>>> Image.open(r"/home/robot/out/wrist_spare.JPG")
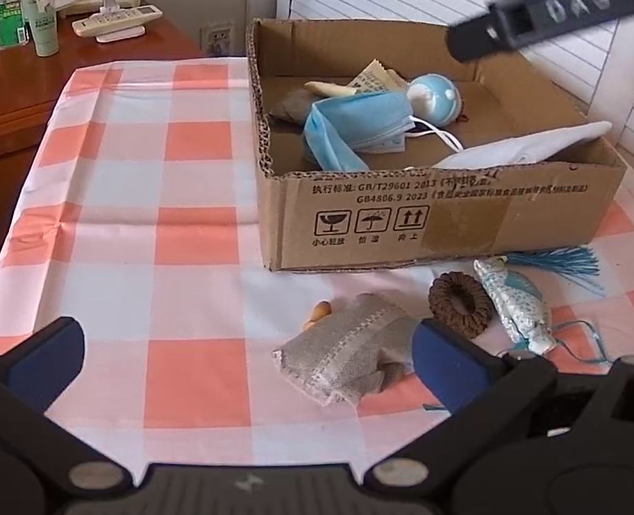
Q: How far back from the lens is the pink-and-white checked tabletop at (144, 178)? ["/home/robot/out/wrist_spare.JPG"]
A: The camera is separated from the pink-and-white checked tabletop at (144, 178) by 372 millimeters.
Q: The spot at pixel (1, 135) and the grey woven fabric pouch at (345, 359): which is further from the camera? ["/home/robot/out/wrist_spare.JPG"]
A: Comparing the spot at pixel (1, 135) with the grey woven fabric pouch at (345, 359), the object at greater depth is the spot at pixel (1, 135).
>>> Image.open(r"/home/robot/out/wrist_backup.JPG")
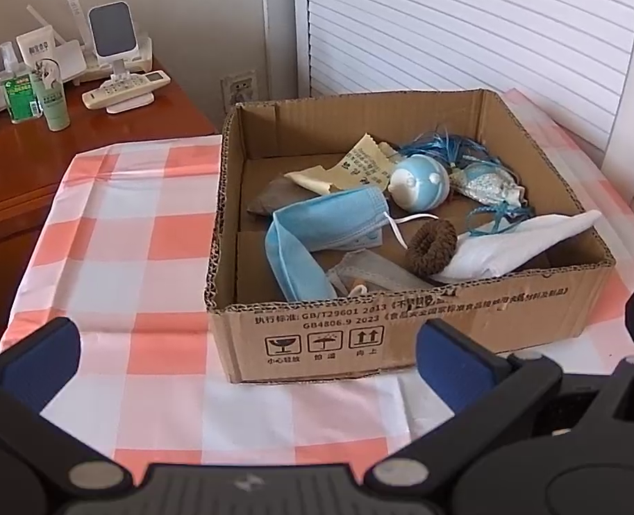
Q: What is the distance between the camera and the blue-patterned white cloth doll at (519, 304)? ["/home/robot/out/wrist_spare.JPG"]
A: The depth at the blue-patterned white cloth doll at (519, 304) is 291 millimeters.
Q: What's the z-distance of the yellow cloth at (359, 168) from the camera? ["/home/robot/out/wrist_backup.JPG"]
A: The camera is separated from the yellow cloth at (359, 168) by 465 millimeters.
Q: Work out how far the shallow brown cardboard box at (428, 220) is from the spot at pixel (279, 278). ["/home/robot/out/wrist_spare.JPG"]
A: The segment joining the shallow brown cardboard box at (428, 220) and the spot at pixel (279, 278) has a length of 99 millimeters.
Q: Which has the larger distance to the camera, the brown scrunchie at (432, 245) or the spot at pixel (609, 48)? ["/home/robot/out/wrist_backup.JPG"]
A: Checking the brown scrunchie at (432, 245) against the spot at pixel (609, 48), the farther from the camera turns out to be the spot at pixel (609, 48).
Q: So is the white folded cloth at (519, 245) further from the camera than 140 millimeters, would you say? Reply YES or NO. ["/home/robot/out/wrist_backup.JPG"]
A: YES
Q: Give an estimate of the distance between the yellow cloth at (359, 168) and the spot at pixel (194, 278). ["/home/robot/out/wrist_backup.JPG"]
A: From the yellow cloth at (359, 168) to the spot at pixel (194, 278) it is 180 millimeters.
